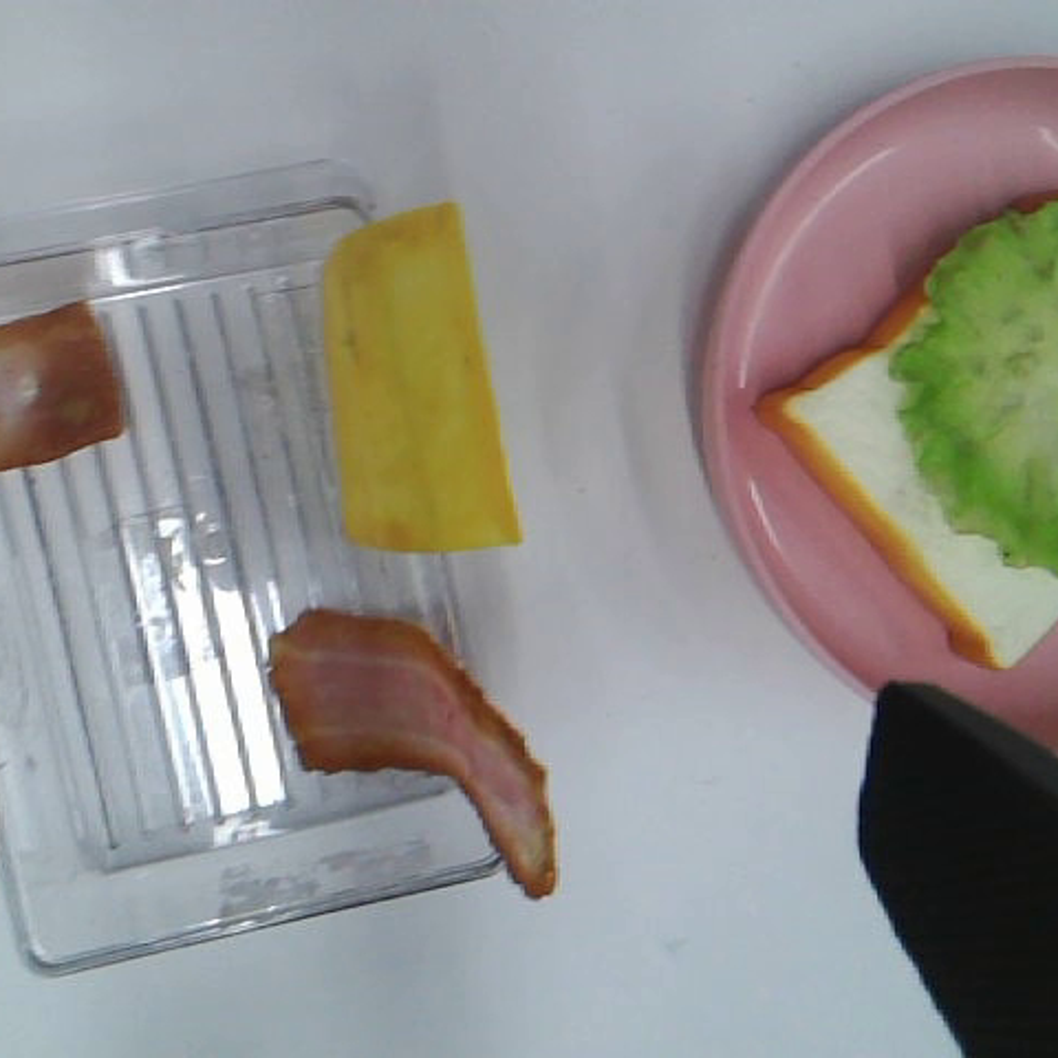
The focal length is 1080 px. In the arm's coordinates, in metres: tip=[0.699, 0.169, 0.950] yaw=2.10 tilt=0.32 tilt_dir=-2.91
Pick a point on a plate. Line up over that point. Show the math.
Plate: pixel (970, 137)
Spot straight below the gripper: (342, 543)
Error right in the picture ≈ 0.192 m
Error up in the picture ≈ 0.129 m
Picture right, in the arm's axes = (cos(yaw), sin(yaw)) = (cos(2.10), sin(2.10)) = (-0.505, 0.863)
Picture up, in the arm's axes = (-sin(yaw), cos(yaw)) = (-0.863, -0.505)
Move = error right · picture right + error up · picture up = 0.192 · (-0.505, 0.863) + 0.129 · (-0.863, -0.505) = (-0.208, 0.101) m
New position = tip + move = (0.699, 0.169) + (-0.208, 0.101) = (0.491, 0.270) m
Length of the move = √((-0.208)² + 0.101²) = 0.231 m
Lined up to begin with (within 0.02 m)? 0.231 ≥ 0.02, so no
